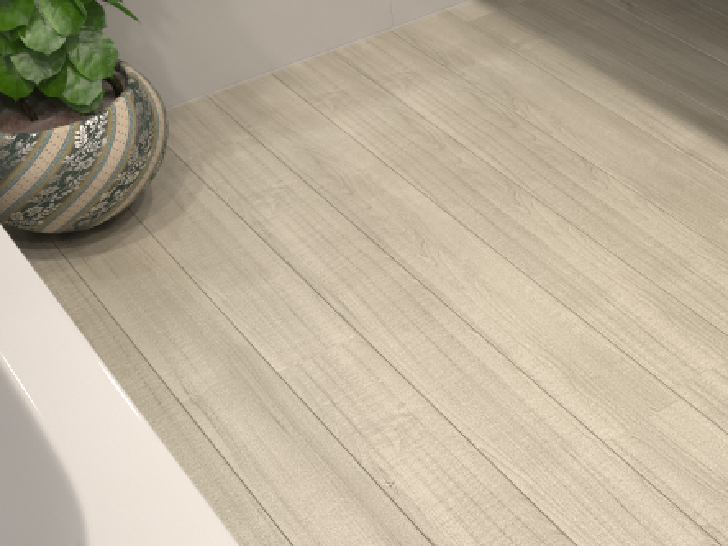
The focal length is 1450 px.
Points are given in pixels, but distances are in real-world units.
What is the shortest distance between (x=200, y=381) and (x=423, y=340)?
378mm

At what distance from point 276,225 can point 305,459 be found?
67 cm

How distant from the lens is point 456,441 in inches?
90.1

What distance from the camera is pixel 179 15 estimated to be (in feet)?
10.4

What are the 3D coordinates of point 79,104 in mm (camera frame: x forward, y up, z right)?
(2707, 309, -514)

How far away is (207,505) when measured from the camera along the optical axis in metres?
1.27

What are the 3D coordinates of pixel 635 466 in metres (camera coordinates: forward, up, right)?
(2.19, -0.29, 0.41)

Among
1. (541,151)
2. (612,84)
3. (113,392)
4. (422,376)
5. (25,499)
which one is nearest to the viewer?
(113,392)

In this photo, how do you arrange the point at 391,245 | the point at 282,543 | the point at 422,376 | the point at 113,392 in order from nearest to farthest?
the point at 113,392, the point at 282,543, the point at 422,376, the point at 391,245

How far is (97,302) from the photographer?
8.92ft

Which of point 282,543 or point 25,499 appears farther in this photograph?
point 282,543

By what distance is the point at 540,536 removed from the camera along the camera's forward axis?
2101mm

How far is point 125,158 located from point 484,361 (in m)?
0.80

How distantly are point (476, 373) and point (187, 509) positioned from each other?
1.19m

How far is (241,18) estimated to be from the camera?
10.7 feet

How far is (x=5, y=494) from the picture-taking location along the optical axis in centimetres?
164

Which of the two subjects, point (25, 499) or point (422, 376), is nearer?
point (25, 499)

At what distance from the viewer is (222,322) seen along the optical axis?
103 inches

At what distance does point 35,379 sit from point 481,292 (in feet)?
4.13

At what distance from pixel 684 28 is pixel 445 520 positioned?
63.5 inches

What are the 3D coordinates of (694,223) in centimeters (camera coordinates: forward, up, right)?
(268, 9, 62)

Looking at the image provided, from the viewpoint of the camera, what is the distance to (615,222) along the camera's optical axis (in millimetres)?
2713

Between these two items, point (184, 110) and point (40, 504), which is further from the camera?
point (184, 110)
